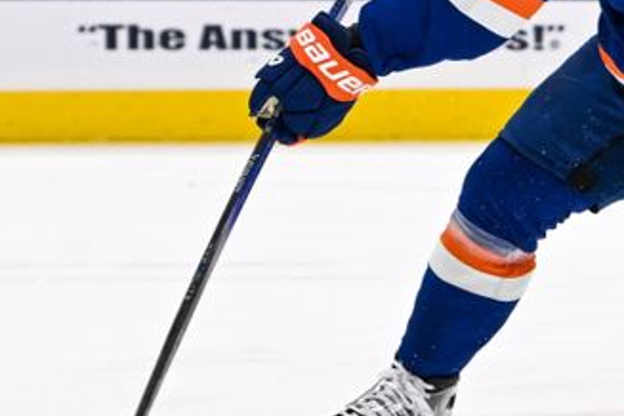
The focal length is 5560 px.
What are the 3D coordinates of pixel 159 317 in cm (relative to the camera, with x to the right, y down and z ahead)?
(-28, 20, 1013)

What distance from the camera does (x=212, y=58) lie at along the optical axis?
54.4 feet

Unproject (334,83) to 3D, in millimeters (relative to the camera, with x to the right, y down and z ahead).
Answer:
(27, -147, 6531)

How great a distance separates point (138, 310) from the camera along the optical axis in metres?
10.3

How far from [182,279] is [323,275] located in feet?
0.93

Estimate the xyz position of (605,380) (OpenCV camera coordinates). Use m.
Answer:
(0.46, 0.27, 8.77)

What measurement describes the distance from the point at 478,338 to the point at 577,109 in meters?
0.42

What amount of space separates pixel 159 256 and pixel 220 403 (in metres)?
3.47

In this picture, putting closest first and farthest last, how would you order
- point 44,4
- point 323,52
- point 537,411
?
1. point 323,52
2. point 537,411
3. point 44,4

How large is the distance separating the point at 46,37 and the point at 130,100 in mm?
316

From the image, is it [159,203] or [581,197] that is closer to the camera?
[581,197]

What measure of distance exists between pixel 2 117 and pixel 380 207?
128 inches

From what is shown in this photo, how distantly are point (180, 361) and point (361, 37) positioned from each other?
2573mm

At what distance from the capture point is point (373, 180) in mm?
14666

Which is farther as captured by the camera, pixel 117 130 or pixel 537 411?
pixel 117 130

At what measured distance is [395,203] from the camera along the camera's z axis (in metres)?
13.7

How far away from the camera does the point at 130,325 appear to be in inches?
390

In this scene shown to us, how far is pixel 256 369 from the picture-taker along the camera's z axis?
29.5 ft

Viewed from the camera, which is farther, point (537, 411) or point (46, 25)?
point (46, 25)

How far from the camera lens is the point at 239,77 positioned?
54.5 feet

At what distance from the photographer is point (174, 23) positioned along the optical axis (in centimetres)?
1657

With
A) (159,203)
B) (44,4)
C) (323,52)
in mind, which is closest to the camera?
(323,52)

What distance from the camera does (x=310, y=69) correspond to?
6.54 metres
